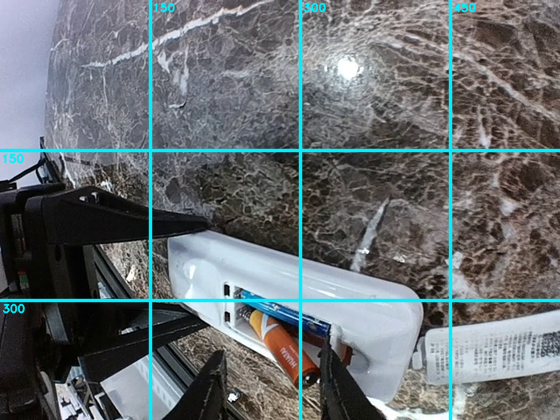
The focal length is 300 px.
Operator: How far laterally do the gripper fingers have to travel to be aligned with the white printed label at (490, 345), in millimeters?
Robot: 73 right
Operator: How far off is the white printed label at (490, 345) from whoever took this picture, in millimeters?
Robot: 75
